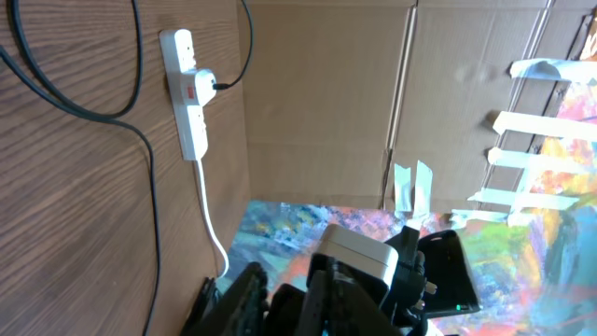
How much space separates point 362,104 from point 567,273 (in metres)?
0.985

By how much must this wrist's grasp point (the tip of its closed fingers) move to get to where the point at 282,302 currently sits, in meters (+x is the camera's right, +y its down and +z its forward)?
(-0.010, 0.054, 0.102)

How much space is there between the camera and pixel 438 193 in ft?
3.194

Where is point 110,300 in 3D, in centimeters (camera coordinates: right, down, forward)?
(-22.0, 15.3, 35.0)

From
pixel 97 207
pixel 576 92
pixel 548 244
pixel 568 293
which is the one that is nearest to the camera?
pixel 97 207

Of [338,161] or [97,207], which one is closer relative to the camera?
[97,207]

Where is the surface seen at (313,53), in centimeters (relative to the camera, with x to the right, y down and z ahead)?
(3.8, -30.2, 79.6)

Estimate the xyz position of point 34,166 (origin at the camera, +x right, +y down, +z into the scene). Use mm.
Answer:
(-220, -2, 250)

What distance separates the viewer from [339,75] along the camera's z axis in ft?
2.682

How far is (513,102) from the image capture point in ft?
2.672

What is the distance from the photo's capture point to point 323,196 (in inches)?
39.72

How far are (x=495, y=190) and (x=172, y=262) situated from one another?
94.9 cm

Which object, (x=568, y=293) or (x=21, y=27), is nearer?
(x=21, y=27)

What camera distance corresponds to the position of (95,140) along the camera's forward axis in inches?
12.44

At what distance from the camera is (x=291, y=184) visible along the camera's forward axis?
39.20 inches

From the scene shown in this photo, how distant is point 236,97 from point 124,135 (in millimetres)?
465

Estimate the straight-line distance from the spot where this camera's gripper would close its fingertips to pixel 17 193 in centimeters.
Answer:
26.4

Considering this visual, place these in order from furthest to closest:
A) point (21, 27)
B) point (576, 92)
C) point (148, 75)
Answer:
point (576, 92) → point (148, 75) → point (21, 27)

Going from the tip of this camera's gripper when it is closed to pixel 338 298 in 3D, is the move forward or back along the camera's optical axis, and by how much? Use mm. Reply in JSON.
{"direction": "back", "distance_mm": 17}

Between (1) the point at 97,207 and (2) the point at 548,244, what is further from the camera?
(2) the point at 548,244

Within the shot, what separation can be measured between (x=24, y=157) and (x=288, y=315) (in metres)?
0.243

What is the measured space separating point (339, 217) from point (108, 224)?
2.611ft

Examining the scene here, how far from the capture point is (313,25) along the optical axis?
30.10 inches

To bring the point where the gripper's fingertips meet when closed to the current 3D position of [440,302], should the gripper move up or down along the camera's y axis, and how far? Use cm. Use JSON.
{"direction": "down", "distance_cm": 6.8}

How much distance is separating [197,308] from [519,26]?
96.6 centimetres

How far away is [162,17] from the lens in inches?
16.90

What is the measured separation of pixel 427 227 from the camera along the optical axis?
3.414ft
